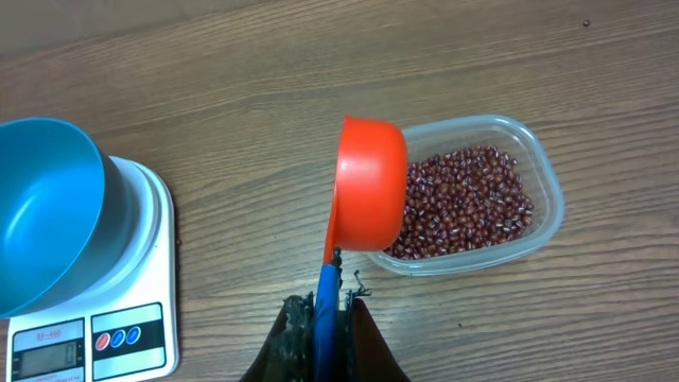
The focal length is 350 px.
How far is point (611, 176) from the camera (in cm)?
33.2
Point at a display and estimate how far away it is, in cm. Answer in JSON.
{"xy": [53, 359], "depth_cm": 30.5}
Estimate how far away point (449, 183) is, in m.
0.299
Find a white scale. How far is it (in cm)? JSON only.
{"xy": [102, 337], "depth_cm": 30.6}
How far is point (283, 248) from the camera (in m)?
0.338
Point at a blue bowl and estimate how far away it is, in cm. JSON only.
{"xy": [67, 208], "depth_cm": 33.4}
